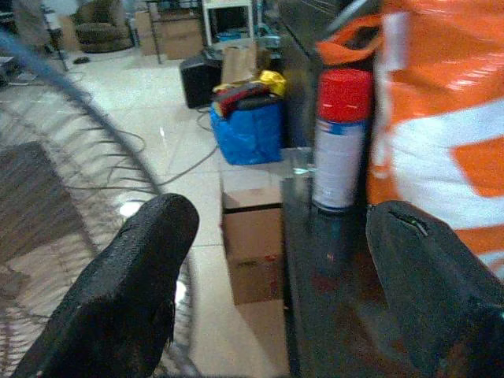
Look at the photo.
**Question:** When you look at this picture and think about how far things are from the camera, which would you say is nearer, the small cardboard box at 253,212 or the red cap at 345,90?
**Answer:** the red cap

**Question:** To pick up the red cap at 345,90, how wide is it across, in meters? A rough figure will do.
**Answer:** roughly 0.06 m

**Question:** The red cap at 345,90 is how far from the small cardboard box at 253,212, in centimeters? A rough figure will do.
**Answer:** roughly 59 cm

